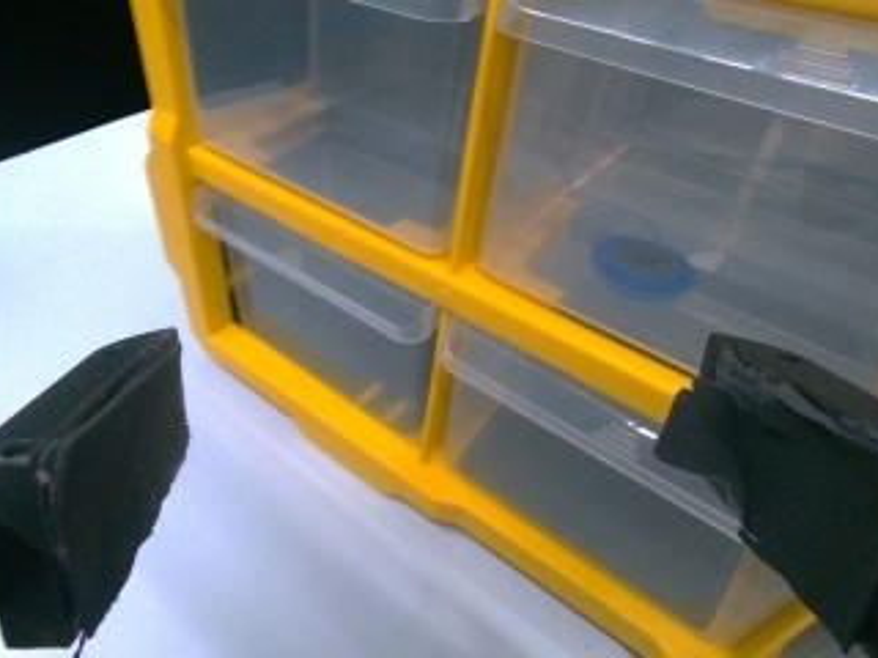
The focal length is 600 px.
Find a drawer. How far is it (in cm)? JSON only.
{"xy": [333, 78], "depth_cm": 16.9}
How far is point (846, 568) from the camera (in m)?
0.065
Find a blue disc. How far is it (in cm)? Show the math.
Pixel: (640, 267)
Endpoints: (595, 245), (683, 289)
Size in pixels = sqrt((683 - 595)**2 + (289 - 245)**2) = 98 px
Physical size ~ 2.2 cm
Depth = focal length * physical size / size in pixels = 600 * 2.2 / 98 = 13.5 cm
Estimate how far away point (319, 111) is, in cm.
17.8
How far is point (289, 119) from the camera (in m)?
0.188
